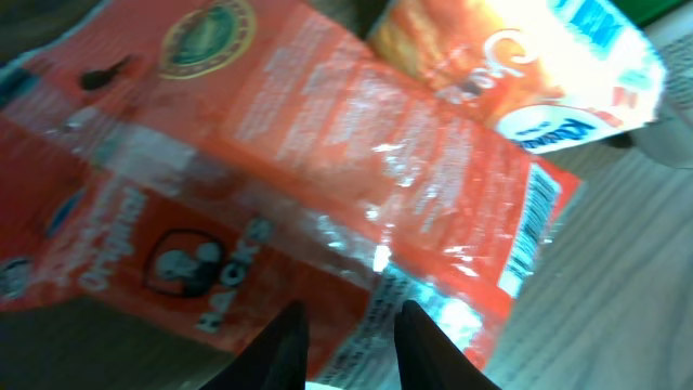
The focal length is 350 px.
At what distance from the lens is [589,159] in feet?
0.514

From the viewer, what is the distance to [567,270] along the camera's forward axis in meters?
0.151

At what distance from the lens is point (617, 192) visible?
0.161 m

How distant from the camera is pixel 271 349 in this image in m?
0.068

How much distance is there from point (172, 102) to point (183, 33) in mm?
24

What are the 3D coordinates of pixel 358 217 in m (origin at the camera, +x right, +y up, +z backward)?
(0.003, -0.006, -0.092)

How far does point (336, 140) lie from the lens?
0.091 m

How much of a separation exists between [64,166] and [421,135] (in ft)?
0.302

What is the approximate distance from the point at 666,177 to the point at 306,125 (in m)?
0.184

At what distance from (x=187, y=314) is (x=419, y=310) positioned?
59mm

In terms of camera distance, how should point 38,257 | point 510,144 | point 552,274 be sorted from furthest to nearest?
1. point 552,274
2. point 510,144
3. point 38,257

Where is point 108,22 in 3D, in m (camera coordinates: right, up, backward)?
(-0.068, 0.049, -0.098)

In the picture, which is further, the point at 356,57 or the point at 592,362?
the point at 592,362

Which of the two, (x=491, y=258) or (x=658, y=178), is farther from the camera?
(x=658, y=178)

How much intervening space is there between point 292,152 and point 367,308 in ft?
0.153

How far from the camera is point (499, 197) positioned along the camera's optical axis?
0.344 feet

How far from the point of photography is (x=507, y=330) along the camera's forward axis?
142mm

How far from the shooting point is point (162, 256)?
0.085 metres

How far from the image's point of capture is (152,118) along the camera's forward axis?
85 mm

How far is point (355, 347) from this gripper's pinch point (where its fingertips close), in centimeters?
0.9

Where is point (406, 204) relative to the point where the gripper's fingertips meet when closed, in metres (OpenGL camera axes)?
(0.016, 0.031, 0.000)

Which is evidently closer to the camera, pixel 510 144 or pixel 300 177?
pixel 300 177

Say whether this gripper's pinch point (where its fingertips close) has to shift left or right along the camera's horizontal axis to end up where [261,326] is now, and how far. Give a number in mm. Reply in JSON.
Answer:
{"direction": "left", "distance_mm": 23}

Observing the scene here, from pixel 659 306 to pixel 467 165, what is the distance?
14.2cm

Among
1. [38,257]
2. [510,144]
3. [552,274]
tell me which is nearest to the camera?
[38,257]

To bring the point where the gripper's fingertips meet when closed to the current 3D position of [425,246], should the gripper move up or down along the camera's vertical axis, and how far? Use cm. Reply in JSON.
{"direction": "up", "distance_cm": 2.0}

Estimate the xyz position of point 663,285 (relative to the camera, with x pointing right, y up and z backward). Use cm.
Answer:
(15.0, -4.3, -16.6)
